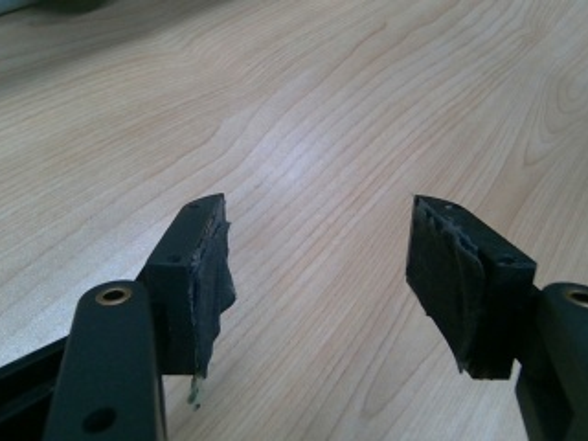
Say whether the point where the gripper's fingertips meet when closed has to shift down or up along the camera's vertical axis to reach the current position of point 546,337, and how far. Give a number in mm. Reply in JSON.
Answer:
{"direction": "down", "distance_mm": 17}

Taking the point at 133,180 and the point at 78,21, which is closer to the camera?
the point at 133,180

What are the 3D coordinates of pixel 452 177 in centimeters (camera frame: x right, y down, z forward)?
(8.8, -2.4, 22.3)

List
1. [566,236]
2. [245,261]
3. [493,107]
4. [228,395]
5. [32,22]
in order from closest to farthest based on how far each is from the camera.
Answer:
[228,395], [245,261], [32,22], [566,236], [493,107]

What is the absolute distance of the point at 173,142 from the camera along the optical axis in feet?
0.583

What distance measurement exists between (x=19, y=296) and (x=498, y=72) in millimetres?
313

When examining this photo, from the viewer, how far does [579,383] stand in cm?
5.6

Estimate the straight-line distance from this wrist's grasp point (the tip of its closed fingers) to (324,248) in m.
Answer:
0.066

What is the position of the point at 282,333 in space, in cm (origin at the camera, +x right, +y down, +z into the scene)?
(-0.5, 4.4, 15.4)

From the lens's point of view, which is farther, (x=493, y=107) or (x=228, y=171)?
(x=493, y=107)

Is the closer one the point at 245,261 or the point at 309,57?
the point at 245,261

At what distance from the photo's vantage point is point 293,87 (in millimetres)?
217

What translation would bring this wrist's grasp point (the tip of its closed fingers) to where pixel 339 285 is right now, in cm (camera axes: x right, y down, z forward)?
(1.3, 2.6, 5.9)

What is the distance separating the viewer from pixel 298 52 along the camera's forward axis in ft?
0.758

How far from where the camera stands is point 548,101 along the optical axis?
289 mm

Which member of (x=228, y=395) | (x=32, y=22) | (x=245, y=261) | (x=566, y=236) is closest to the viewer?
(x=228, y=395)

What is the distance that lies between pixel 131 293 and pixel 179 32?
182mm

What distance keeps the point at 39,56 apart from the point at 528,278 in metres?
0.207

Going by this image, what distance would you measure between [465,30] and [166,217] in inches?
10.54

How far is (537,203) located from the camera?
0.235m

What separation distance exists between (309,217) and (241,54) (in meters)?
0.102

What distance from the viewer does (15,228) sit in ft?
0.460

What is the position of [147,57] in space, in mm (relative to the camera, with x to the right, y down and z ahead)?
(-73, -81, 195)

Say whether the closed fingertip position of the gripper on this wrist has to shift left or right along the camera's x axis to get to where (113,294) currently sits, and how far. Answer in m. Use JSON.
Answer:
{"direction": "left", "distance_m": 0.038}

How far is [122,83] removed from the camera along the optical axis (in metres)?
0.183

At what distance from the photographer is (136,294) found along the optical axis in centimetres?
6.9
